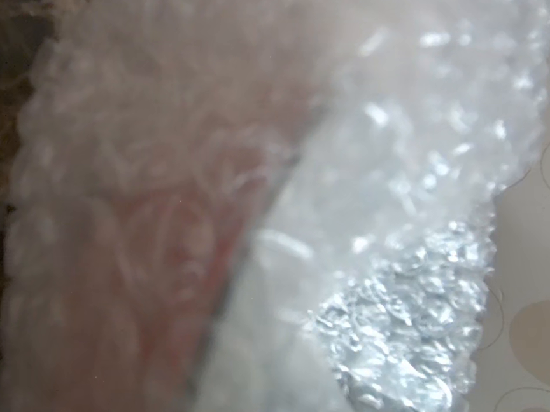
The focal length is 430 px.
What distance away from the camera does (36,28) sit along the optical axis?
0.240 feet

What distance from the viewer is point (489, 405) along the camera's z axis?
748 millimetres

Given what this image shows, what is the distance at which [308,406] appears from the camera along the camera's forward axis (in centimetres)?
7.0

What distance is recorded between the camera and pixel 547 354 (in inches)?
28.46
